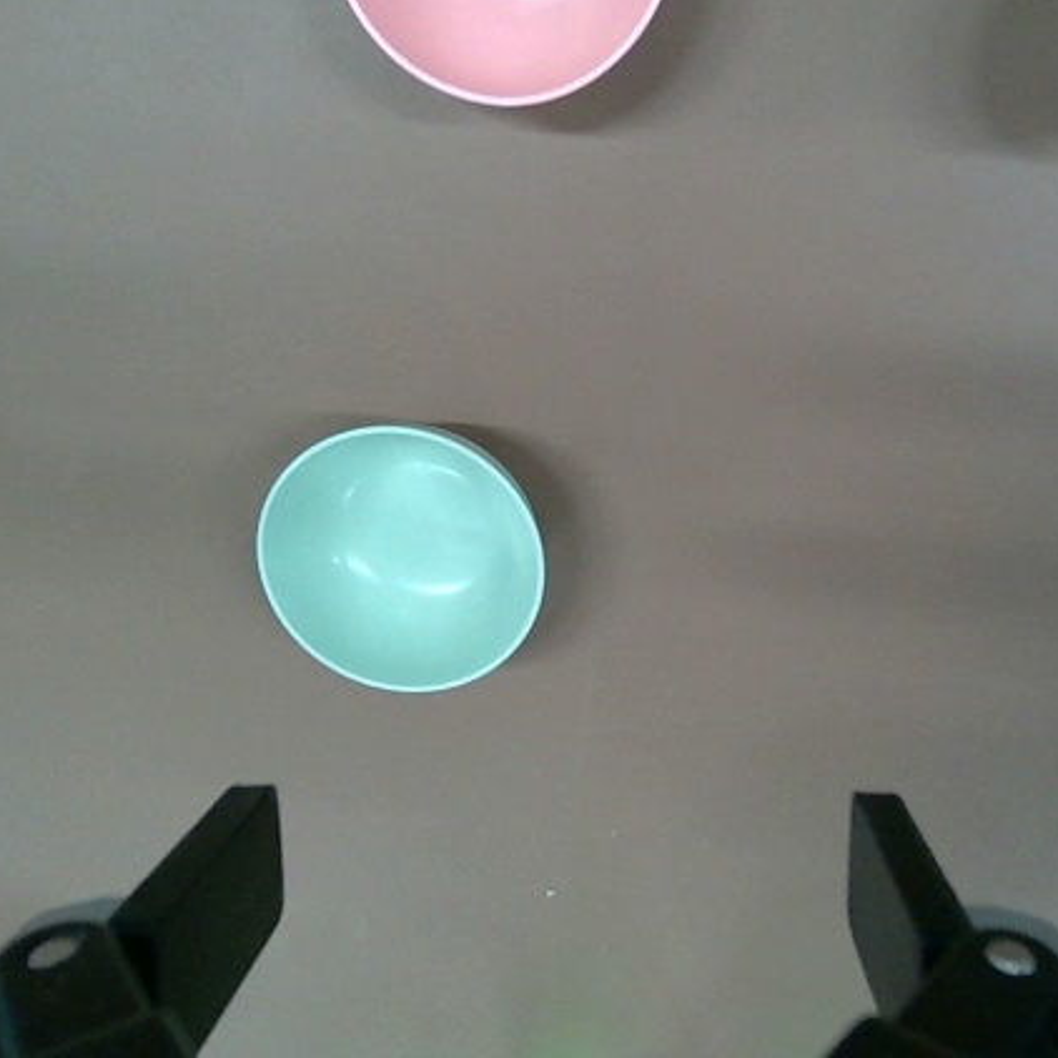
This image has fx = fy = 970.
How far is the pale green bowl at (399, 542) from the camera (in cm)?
45.9
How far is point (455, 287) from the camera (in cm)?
46.3
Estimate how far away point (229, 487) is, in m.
0.501
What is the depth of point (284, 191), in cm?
45.2
